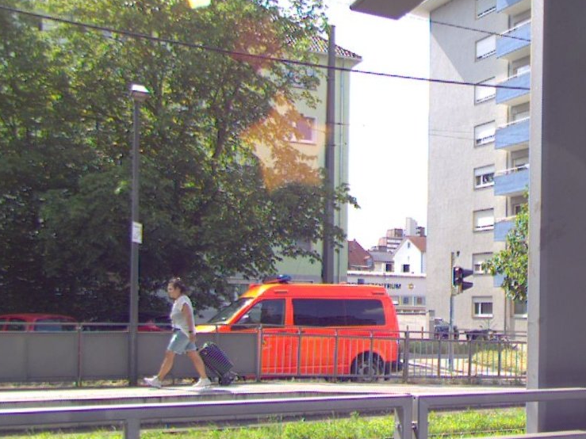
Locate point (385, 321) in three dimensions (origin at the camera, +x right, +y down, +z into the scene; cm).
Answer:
(198, 209, 1648)

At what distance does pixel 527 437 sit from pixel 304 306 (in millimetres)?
8244

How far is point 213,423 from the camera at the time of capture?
10709 millimetres

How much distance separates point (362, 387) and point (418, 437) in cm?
307

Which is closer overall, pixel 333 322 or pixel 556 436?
pixel 556 436

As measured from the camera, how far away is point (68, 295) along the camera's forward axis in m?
24.6

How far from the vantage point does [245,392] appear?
11066 millimetres

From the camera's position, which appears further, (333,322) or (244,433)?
(333,322)

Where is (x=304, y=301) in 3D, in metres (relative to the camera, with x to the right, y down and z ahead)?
(0.27, 1.65, 16.47)

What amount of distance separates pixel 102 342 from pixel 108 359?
0.27 meters

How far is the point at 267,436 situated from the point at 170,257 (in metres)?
18.3

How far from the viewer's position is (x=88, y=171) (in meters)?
20.7

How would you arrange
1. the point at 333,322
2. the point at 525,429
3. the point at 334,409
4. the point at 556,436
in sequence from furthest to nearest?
the point at 333,322
the point at 334,409
the point at 525,429
the point at 556,436

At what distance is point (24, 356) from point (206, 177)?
38.8 feet

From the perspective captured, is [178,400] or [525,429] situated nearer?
[525,429]

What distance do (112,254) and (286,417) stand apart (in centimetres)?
1195

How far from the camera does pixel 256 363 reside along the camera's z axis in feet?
45.2

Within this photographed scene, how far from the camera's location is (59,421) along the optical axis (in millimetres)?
10285

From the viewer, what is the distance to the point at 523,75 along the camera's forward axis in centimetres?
248

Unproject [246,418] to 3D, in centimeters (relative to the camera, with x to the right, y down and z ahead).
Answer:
(-63, 259, 1068)

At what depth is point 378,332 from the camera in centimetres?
1447

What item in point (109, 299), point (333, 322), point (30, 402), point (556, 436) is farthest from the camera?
point (109, 299)

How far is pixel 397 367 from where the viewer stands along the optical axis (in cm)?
1451
